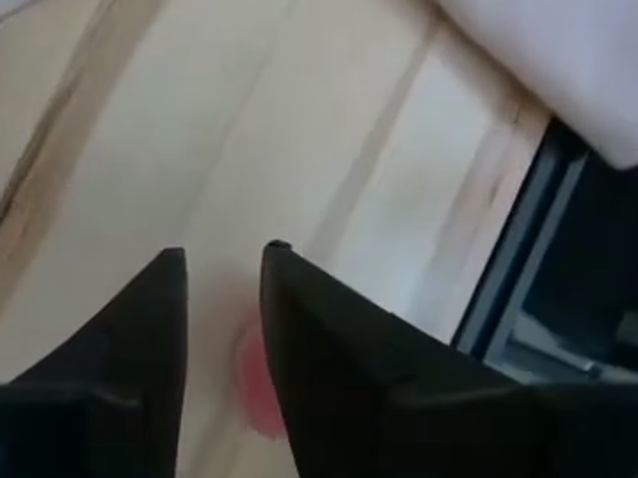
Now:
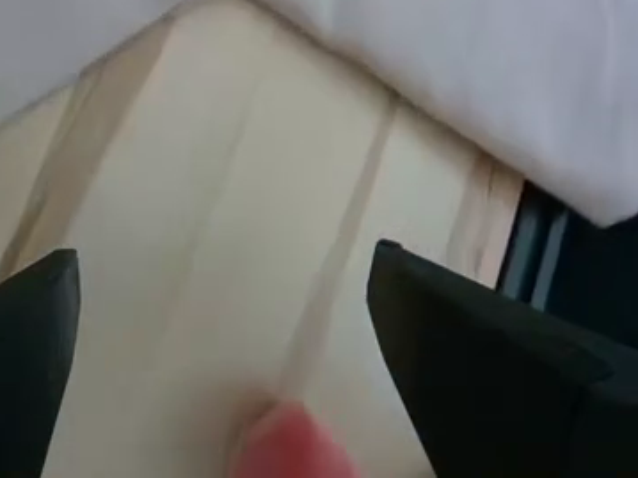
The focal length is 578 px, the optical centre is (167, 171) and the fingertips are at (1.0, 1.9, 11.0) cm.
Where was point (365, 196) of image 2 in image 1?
[393, 115]
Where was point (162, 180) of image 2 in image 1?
[195, 75]
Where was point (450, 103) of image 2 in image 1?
[493, 28]
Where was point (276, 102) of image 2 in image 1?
[318, 6]
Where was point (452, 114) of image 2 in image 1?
[492, 41]
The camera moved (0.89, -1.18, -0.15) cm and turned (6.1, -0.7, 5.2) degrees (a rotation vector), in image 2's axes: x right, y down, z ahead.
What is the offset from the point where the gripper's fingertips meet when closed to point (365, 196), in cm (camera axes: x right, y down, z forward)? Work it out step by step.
Match in image 1: (393, 115)
Lens distortion: small
Corrected for the turn = (393, 115) rotated by (-6.1, 0.7, -5.2) degrees = (396, 156)
Disparity in y = 156 - 196 = -40 px
Pixels from centre = 156 - 171 = -15 px
Depth = (focal length * move down - pixels from centre * move ahead) / disparity = (578 * (-1.18) - (-15) * (-0.15)) / (-40) = (-682.04 - 2.25) / (-40) = -684.29 / (-40) = 17.1 cm
Right of the camera = (x - centre x) * depth / focal length = (365 - 167) * 17.1 / 578 = 5.9 cm
Down from the camera = (y - centre y) * depth / focal length = (196 - 171) * 17.1 / 578 = 0.7 cm
Offset = (right, down, depth) - fingertips = (5.9, 0.7, 17.1) - (1.0, 1.9, 11.0) = (4.9, -1.2, 6.1) cm
Would the fingertips close on that exact spot? no
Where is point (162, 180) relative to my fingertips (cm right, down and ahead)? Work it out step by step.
Match in image 1: (195, 75)
Lens distortion: small
Corrected for the turn = (195, 75) rotated by (-6.1, 0.7, -5.2) degrees = (196, 135)
Disparity in y = 135 - 180 = -45 px
Pixels from centre = 135 - 171 = -36 px
Depth = (focal length * move down - pixels from centre * move ahead) / disparity = (578 * (-1.18) - (-36) * (-0.15)) / (-45) = (-682.04 - 5.4) / (-45) = -687.44 / (-45) = 15.3 cm
Right of the camera = (x - centre x) * depth / focal length = (162 - 167) * 15.3 / 578 = -0.1 cm
Down from the camera = (y - centre y) * depth / focal length = (180 - 171) * 15.3 / 578 = 0.2 cm
Offset = (right, down, depth) - fingertips = (-0.1, 0.2, 15.3) - (1.0, 1.9, 11.0) = (-1.1, -1.7, 4.3) cm
Would the fingertips close on that exact spot? no
